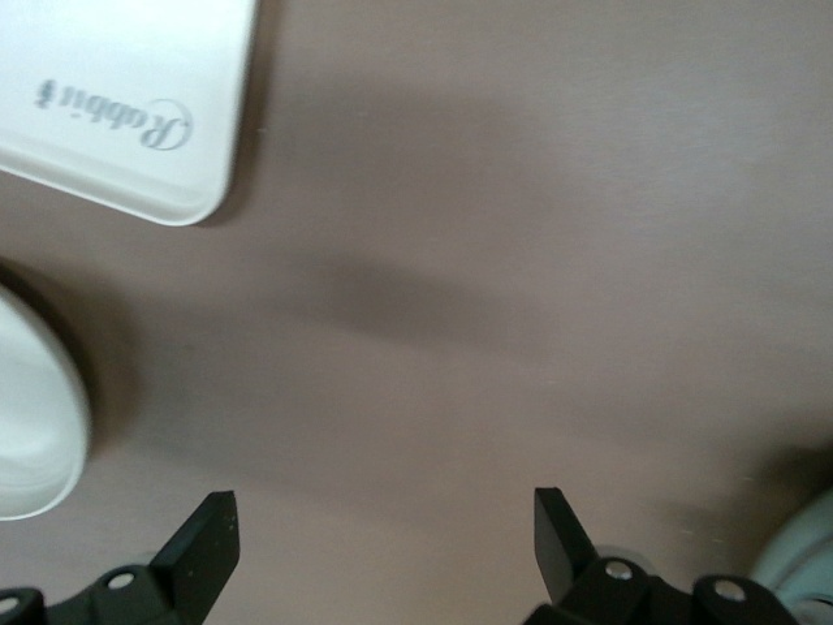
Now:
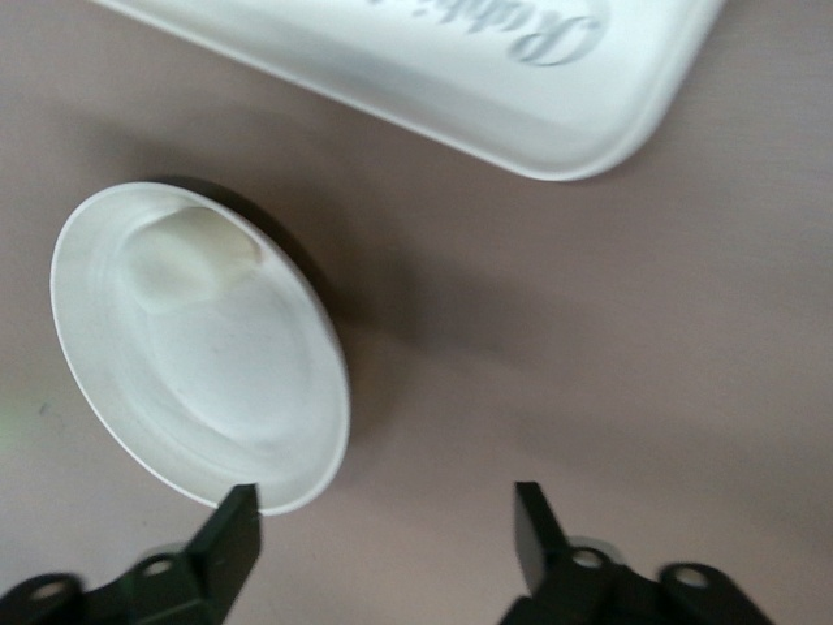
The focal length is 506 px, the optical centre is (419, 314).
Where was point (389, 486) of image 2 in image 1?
[146, 474]
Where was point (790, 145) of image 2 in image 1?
[318, 192]
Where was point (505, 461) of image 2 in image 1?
[221, 435]
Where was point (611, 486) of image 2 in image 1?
[293, 441]
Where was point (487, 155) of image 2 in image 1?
[139, 211]
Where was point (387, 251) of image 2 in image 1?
[98, 285]
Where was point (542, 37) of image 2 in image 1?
[157, 131]
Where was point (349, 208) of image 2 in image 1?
[63, 256]
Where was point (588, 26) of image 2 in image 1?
[184, 124]
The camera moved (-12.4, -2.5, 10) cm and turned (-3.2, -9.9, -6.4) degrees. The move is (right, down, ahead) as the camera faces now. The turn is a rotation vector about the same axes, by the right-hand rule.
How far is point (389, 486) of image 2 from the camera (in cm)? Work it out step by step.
Same point in image 1: (146, 474)
Lens distortion: small
Corrected for the turn = (146, 474) rotated by (3.2, 9.9, 6.4) degrees = (240, 409)
Parallax in x = 240 − 389 = -149 px
Pixels from centre = 240 − 419 = -179 px
Depth = (focal length × move right − pixels from centre × move ahead) ÷ parallax = (506 × (-12.4) − (-179) × 10) ÷ (-149) = (-6274.4 − (-1790)) ÷ (-149) = -4484.4 ÷ (-149) = 30.1 cm
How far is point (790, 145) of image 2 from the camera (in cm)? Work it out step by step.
Same point in image 1: (318, 192)
Lens distortion: small
Corrected for the turn = (318, 192) rotated by (3.2, 9.9, 6.4) degrees = (421, 158)
Parallax in x = 421 − 790 = -369 px
Pixels from centre = 421 − 419 = 2 px
Depth = (focal length × move right − pixels from centre × move ahead) ÷ parallax = (506 × (-12.4) − 2 × 10) ÷ (-369) = (-6274.4 − 20) ÷ (-369) = -6294.4 ÷ (-369) = 17.1 cm
